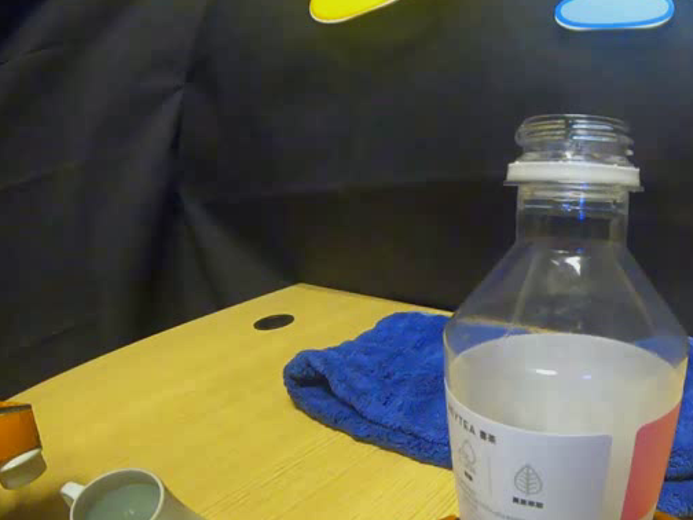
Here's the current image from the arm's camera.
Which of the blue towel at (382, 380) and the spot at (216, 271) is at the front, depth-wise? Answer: The blue towel at (382, 380)
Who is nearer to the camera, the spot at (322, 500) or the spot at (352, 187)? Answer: The spot at (322, 500)
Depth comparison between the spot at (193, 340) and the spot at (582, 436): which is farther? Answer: The spot at (193, 340)
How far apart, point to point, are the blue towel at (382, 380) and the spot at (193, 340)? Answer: 418mm
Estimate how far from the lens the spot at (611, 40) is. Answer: 337mm
